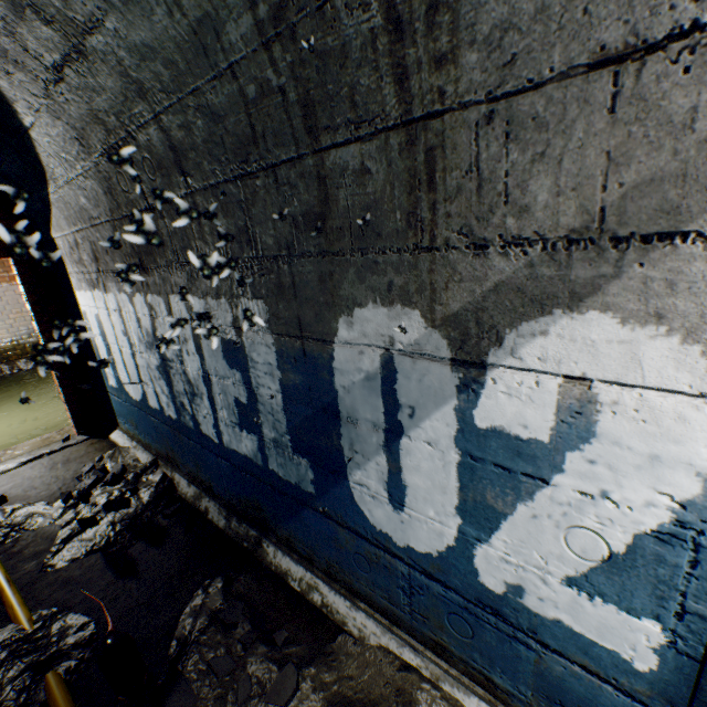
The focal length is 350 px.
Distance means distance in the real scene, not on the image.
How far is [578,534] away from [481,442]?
351 mm

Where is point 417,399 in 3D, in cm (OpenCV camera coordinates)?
(22, 16, 124)

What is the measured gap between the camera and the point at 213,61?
1222 millimetres

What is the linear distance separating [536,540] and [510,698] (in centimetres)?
81

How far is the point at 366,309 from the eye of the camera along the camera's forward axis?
1.26 meters

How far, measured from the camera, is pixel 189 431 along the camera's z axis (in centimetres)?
273

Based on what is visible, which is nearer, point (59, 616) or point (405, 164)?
point (405, 164)

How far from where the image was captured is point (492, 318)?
985 millimetres

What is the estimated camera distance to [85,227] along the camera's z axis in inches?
111

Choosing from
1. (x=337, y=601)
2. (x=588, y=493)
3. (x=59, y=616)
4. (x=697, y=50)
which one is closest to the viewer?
(x=697, y=50)

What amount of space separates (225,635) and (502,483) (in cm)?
177

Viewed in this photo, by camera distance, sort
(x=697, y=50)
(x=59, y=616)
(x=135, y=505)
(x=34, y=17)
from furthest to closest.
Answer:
1. (x=135, y=505)
2. (x=59, y=616)
3. (x=34, y=17)
4. (x=697, y=50)

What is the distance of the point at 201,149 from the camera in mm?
1522

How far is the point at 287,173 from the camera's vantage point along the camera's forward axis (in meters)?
1.29

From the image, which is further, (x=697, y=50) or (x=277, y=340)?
(x=277, y=340)

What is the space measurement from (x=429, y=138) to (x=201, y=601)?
254 centimetres

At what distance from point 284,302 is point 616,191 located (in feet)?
3.86

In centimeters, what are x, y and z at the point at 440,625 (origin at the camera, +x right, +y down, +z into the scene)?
(37, 117, 151)

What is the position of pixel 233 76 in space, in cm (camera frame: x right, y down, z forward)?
(-41, -95, 122)

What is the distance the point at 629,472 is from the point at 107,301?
364 cm

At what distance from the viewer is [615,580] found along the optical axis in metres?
0.98

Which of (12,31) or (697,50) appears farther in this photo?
(12,31)

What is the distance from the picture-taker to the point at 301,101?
1.12 meters
